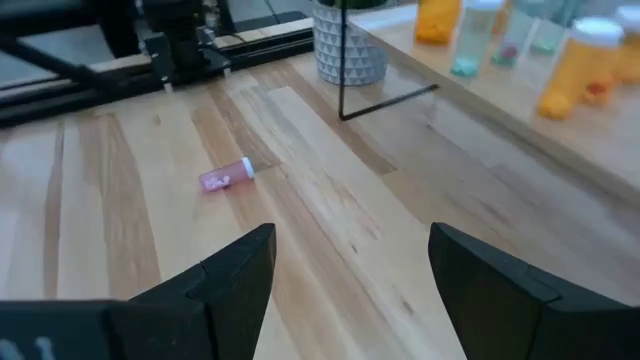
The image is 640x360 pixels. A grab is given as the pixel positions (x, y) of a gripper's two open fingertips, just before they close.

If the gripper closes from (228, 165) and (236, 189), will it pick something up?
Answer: Yes

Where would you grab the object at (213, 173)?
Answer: [[234, 159], [234, 196]]

